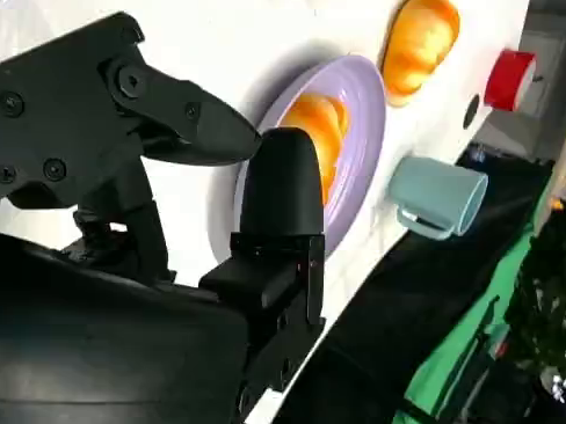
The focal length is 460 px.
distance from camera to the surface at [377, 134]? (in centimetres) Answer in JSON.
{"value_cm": 42.7}
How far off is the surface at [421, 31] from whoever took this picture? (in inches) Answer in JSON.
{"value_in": 16.2}
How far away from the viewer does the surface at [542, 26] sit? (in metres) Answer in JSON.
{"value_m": 1.965}
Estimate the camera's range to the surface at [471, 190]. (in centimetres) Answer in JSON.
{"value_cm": 53.2}
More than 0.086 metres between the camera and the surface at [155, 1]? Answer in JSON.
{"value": true}
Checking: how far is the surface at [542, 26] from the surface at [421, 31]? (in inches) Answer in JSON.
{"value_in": 75.9}
